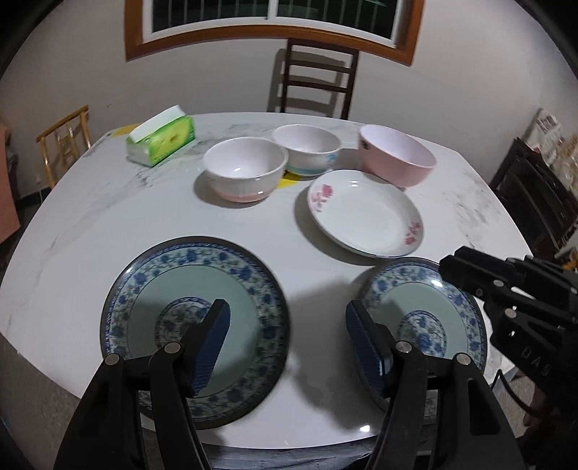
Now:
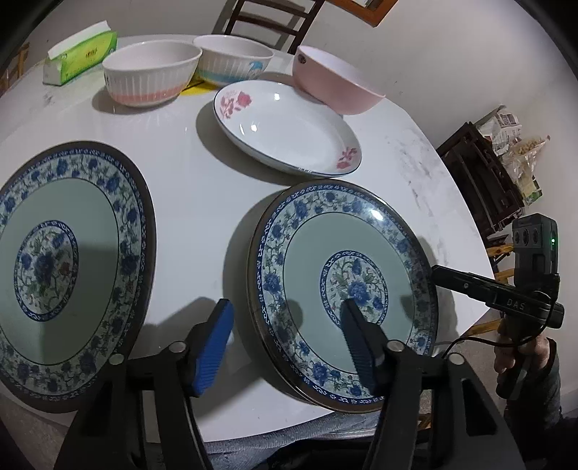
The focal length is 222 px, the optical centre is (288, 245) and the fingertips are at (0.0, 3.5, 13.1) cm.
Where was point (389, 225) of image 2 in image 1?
[448, 285]
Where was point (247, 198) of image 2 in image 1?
[341, 278]
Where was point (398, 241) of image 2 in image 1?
[455, 296]
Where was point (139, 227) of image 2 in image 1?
[275, 307]
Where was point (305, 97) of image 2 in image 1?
[373, 179]
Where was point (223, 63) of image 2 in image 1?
[304, 159]
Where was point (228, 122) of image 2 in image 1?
[319, 216]
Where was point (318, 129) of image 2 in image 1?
[387, 207]
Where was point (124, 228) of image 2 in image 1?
[261, 307]
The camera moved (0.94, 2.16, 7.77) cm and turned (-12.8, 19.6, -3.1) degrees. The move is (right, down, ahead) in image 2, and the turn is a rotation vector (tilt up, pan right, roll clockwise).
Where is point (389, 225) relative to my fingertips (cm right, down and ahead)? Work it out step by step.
In image 1: (448, 285)
Lens distortion: too large to triangulate
Depth ~ 21.5 cm
Right of the camera ~ 10.7 cm
Down from the camera ~ -2.1 cm
From the fingertips = (right, down, depth) - fingertips = (10.7, -2.1, 21.5) - (0.0, 3.5, 13.1) = (10.7, -5.6, 8.4) cm
Between the fingers? no
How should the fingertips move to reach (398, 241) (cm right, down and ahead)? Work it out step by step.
In image 1: (455, 296)
Lens distortion: too large to triangulate
Depth ~ 21.3 cm
Right of the camera ~ 11.6 cm
Down from the camera ~ -0.4 cm
From the fingertips = (right, down, depth) - fingertips = (11.6, -0.4, 21.3) - (0.0, 3.5, 13.1) = (11.6, -3.9, 8.2) cm
Between the fingers? no
